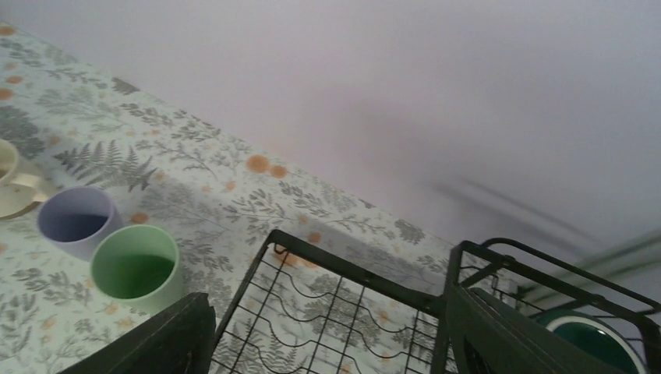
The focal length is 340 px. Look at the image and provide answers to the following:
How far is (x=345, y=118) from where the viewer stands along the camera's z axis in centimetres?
48.6

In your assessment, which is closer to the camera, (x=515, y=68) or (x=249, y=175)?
(x=515, y=68)

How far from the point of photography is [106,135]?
57.8 centimetres

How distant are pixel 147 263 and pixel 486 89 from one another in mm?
470

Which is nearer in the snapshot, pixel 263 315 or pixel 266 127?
pixel 263 315

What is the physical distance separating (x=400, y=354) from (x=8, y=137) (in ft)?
2.316

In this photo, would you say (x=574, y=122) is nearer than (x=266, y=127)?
Yes

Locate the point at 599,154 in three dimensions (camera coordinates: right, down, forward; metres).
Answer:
(0.300, -0.040, 0.371)

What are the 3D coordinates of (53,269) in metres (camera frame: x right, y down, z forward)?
(-0.380, 0.108, 0.452)

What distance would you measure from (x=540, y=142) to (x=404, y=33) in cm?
20.4

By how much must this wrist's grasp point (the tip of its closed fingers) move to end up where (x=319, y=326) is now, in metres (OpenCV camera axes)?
(-0.020, 0.165, 0.392)

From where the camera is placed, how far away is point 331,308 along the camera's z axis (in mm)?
498

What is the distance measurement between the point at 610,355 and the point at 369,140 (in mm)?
356

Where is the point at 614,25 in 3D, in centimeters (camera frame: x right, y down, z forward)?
(24.0, -14.0, 28.1)

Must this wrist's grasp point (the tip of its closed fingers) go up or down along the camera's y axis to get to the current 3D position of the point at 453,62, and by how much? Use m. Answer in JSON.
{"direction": "up", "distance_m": 0.172}

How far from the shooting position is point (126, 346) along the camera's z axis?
0.063 meters

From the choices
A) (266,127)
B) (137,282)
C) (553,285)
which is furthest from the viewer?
(266,127)

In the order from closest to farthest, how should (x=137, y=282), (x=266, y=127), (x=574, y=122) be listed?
(x=574, y=122)
(x=137, y=282)
(x=266, y=127)

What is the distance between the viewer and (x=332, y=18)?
0.380m

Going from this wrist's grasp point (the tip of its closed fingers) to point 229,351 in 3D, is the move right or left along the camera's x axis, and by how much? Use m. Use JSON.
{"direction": "left", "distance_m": 0.139}

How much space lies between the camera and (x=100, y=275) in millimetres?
359

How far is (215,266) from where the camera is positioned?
0.501 meters

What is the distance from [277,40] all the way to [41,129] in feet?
1.459

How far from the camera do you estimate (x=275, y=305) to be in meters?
0.490

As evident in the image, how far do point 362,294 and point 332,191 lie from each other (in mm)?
193

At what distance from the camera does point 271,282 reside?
50.7cm

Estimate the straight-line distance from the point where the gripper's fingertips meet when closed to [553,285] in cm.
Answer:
31.8
